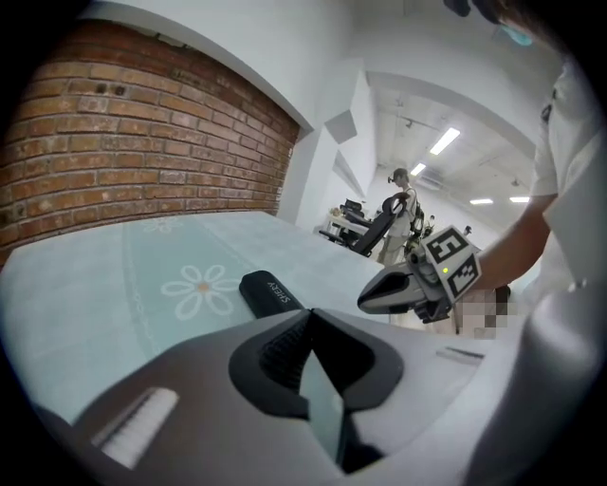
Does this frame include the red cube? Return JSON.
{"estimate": false}
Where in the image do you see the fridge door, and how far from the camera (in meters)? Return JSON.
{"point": null, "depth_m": null}
